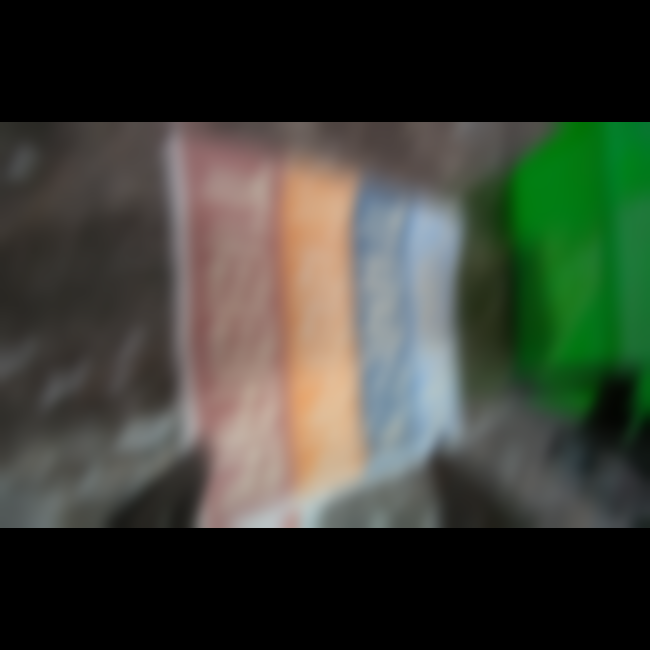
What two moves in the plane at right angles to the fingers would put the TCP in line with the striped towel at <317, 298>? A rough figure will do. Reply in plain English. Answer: For a straight-on approach to the striped towel at <317, 298>, shift the end effector 0 cm to the right and 2 cm up.
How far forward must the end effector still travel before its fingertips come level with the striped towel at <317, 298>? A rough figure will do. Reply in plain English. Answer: Ignoring sideways offset, the striped towel at <317, 298> is ahead of the fingertips along the gripper's pointing direction by 11 cm.
